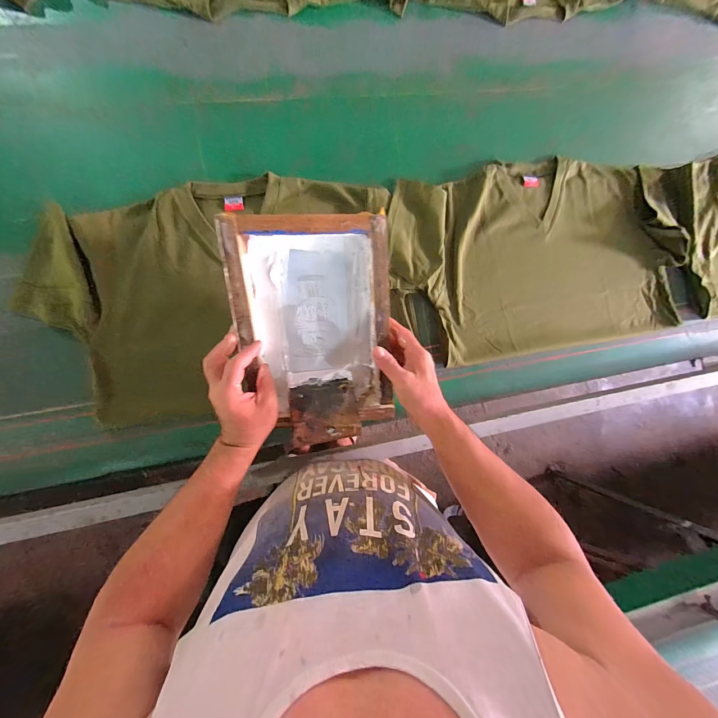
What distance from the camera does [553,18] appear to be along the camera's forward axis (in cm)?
65.9

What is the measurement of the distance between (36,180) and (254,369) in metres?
0.439

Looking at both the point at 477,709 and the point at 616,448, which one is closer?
the point at 477,709

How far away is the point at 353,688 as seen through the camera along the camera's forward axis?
207mm

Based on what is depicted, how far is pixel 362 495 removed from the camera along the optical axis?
38.7cm

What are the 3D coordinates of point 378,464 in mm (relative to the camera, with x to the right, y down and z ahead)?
(29, 154, 472)

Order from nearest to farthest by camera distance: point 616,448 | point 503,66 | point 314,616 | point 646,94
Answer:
1. point 314,616
2. point 503,66
3. point 646,94
4. point 616,448

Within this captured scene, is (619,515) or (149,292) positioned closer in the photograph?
(149,292)

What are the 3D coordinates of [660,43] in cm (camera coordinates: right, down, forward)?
(65.5, -68.5, 70.5)

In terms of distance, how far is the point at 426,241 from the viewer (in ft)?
1.905

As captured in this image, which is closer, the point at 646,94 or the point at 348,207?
the point at 348,207

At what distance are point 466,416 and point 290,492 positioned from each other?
1174 millimetres

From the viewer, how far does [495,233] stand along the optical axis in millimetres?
617

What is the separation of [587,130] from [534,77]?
6.32 inches

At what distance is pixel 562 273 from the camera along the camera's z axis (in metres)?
0.635

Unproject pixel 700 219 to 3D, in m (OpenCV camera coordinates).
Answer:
(0.720, -0.294, 0.683)

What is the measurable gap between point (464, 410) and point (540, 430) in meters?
0.348

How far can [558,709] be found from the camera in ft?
0.629

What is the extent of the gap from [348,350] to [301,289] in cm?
12.1

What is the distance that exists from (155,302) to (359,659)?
532mm

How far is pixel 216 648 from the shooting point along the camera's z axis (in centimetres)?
24.0

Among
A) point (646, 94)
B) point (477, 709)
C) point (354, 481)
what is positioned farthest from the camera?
point (646, 94)

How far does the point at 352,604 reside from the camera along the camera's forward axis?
261 mm
